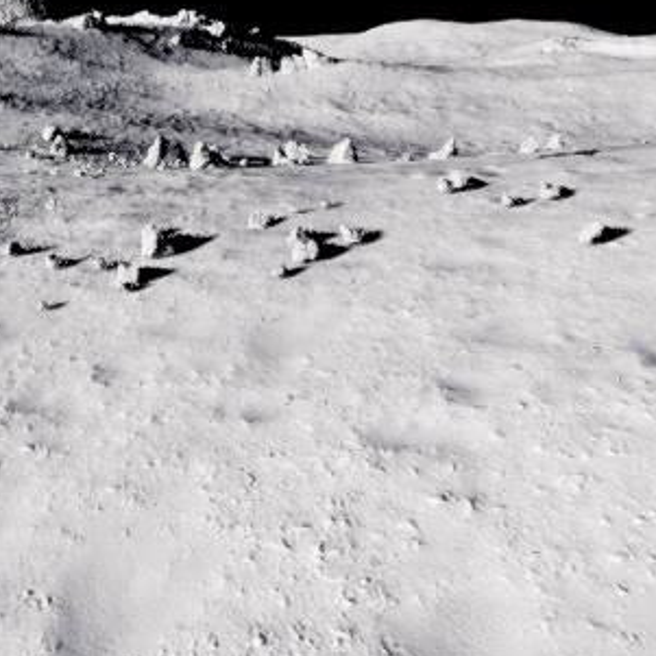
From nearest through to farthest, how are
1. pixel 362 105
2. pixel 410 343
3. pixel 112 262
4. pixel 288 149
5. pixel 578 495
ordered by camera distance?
pixel 578 495
pixel 410 343
pixel 112 262
pixel 288 149
pixel 362 105

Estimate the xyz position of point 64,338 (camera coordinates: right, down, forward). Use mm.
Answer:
(-3731, 154, 9362)

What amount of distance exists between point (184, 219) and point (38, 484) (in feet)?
29.1

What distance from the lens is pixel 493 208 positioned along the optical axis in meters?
12.2

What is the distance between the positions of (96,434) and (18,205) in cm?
1338

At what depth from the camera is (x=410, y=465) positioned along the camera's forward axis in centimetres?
636

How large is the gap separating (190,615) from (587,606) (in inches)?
108

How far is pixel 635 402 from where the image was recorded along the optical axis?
685cm

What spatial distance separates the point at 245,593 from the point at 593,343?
4.65 m

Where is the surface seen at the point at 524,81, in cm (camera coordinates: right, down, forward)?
(2100, -2730, 8087)

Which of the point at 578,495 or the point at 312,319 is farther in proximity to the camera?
the point at 312,319

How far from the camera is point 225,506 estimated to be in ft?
20.0

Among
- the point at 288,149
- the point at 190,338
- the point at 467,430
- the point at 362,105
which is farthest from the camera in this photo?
the point at 362,105

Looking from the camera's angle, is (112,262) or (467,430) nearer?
(467,430)

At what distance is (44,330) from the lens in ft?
31.8

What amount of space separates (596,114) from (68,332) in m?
66.3

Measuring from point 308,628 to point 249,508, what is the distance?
132cm

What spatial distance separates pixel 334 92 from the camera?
77931 mm

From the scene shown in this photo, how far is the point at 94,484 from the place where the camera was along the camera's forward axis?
6429 mm

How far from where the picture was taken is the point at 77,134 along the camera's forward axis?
49957mm

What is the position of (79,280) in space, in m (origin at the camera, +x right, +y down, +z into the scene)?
(-4.34, -0.83, 11.57)

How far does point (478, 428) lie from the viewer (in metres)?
6.73

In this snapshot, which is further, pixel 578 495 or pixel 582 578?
pixel 578 495
